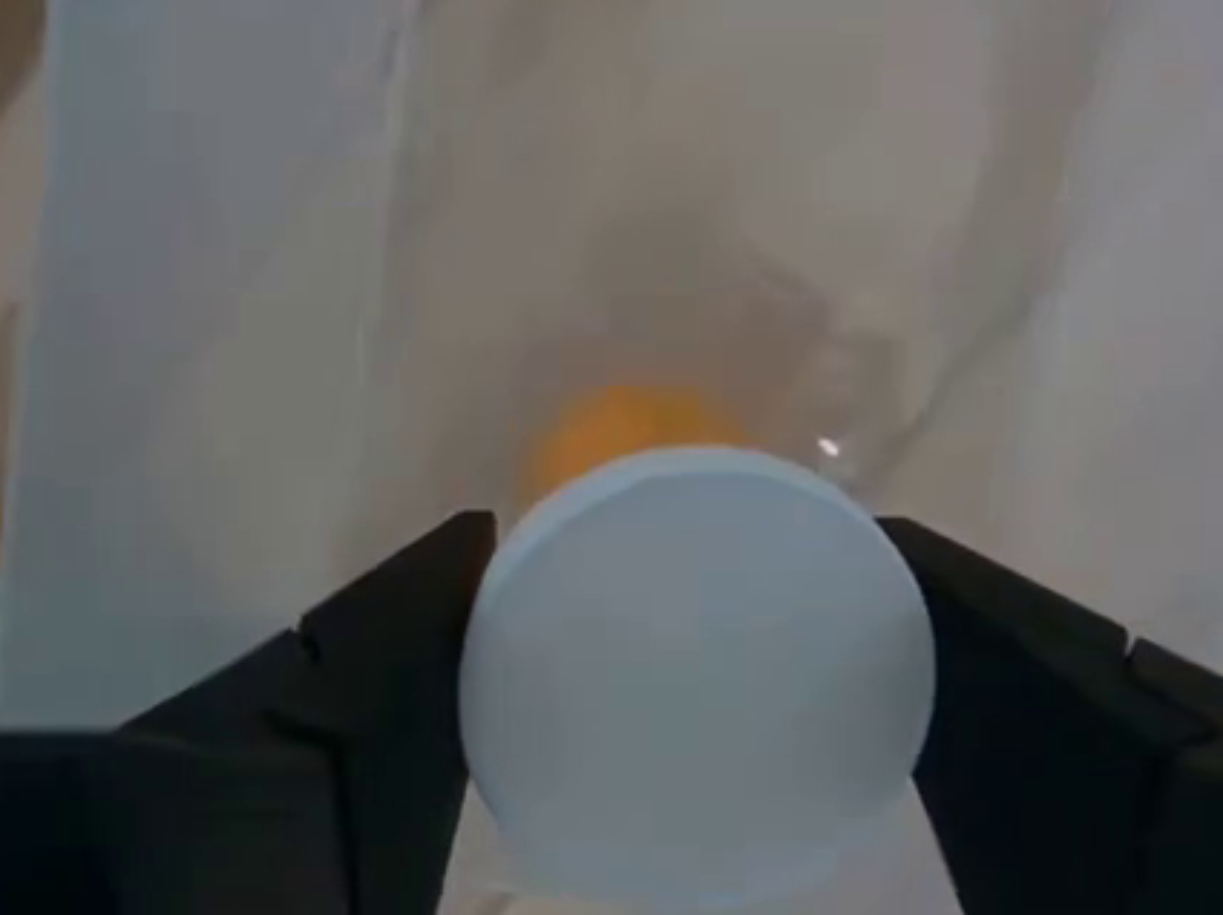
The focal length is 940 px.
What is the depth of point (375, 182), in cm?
16.3
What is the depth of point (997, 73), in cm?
15.7
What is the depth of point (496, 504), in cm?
16.9
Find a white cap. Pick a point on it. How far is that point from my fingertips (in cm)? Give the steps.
Where the fingertips would meet: at (700, 569), depth ≈ 11.0 cm
White cap: at (700, 657), depth ≈ 7.8 cm
Forward = object depth - fingertip depth = 7.8 - 11.0 = -3.2 cm
Right of the fingertips ≈ -0.3 cm
Down from the fingertips ≈ 0.2 cm
Distance = √(forward² + right² + down²) = √((-3.2)² + (-0.3)² + 0.2²) = 3.2 cm
